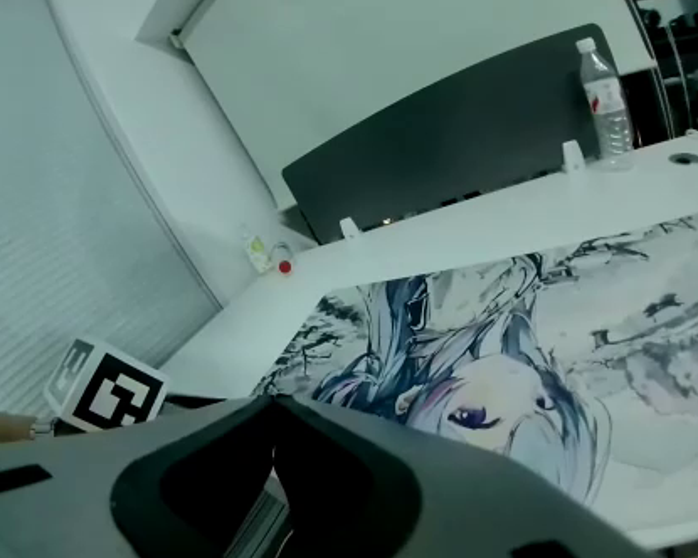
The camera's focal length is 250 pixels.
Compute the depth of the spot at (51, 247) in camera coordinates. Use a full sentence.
Looking through the camera, the spot at (51, 247) is about 31.6 cm away.

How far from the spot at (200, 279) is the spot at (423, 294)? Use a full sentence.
The distance separating the spot at (423, 294) and the spot at (200, 279) is roughly 60.7 cm.

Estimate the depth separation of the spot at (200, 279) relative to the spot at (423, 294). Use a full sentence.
How much farther the spot at (200, 279) is than the spot at (423, 294) from the camera: 30.6 cm.

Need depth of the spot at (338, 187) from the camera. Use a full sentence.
The distance between the lens and the spot at (338, 187) is 62.0 cm.

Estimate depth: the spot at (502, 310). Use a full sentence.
The z-distance from the camera to the spot at (502, 310) is 26.5 cm.

